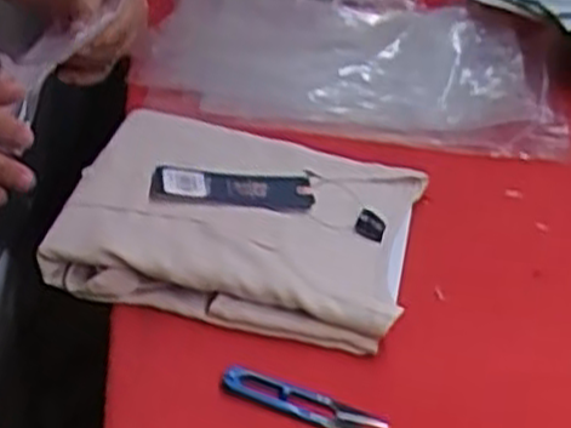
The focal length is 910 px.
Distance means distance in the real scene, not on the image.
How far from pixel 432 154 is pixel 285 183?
0.168 metres

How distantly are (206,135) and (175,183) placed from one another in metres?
0.093

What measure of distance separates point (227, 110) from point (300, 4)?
244 mm

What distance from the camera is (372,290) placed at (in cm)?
62.0

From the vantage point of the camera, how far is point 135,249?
2.056 ft

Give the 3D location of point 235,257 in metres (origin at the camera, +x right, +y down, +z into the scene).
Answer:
(-0.035, 0.030, 0.636)

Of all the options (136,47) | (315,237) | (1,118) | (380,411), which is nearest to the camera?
(1,118)

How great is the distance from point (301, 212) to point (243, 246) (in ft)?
0.223

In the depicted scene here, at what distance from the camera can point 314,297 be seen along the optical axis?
614mm

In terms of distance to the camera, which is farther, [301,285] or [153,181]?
[153,181]

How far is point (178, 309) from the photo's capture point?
2.050 ft

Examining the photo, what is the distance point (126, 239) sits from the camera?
2.078 feet

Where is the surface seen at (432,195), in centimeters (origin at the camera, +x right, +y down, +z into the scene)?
(12.1, -1.5, 76.6)

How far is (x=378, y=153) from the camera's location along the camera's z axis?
0.799 m

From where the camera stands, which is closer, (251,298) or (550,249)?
(251,298)

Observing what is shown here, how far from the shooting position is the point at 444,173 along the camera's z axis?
795 millimetres

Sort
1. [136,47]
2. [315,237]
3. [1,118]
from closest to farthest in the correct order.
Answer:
[1,118]
[315,237]
[136,47]

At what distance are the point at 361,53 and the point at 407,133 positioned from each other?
152 mm

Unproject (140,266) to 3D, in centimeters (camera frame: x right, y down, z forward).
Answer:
(-9.9, 3.6, 62.0)

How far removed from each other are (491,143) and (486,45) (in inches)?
6.80

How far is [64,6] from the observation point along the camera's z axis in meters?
0.764

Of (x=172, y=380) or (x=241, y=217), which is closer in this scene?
(x=172, y=380)

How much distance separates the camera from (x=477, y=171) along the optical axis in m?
0.798
